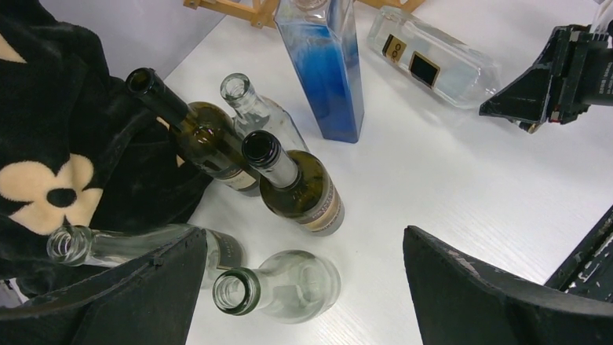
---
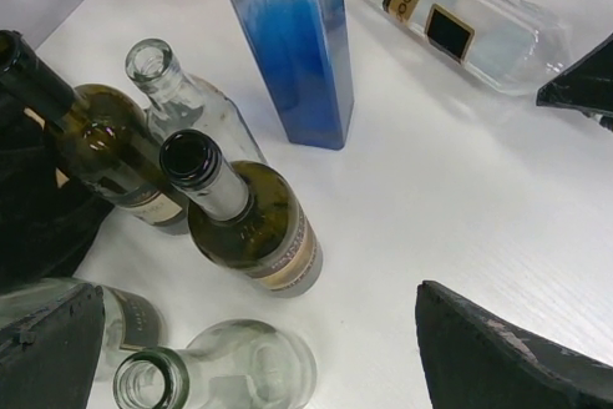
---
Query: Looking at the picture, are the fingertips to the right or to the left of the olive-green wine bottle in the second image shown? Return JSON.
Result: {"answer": "right"}
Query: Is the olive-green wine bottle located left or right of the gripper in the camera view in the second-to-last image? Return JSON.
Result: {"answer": "left"}
